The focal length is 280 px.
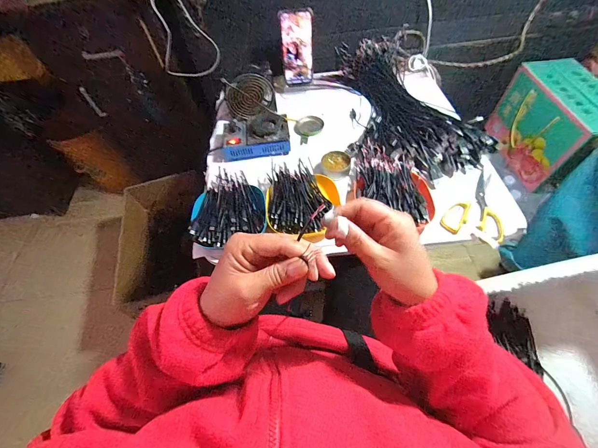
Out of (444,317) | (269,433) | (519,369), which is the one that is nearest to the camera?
(269,433)

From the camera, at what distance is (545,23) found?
29.73 inches

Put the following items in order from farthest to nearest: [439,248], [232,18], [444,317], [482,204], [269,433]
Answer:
1. [439,248]
2. [232,18]
3. [482,204]
4. [444,317]
5. [269,433]

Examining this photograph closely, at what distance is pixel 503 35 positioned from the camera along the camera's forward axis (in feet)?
2.498

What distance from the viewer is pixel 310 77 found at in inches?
29.11

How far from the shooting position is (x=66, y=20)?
0.655m

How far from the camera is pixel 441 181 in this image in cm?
56.5

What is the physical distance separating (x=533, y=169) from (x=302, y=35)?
0.779 m

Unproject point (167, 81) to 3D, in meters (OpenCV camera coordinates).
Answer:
(-0.390, -0.422, 0.825)

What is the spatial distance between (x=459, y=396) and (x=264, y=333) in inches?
11.30

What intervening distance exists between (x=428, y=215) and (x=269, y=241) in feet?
1.164

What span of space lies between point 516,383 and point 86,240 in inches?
61.62

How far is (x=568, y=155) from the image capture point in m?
0.734

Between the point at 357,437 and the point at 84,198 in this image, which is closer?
the point at 357,437

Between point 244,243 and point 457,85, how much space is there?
957 mm

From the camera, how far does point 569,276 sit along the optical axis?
45.5 cm

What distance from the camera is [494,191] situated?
1.770ft

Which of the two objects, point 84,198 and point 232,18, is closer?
point 232,18

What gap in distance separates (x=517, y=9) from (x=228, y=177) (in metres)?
0.863

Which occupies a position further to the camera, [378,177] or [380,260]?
[378,177]

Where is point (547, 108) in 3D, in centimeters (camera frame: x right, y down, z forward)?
(69.8, -32.3, 78.0)

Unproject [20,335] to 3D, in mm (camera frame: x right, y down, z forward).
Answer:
(-1162, 468, 1160)

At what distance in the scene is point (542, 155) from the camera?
80.9cm
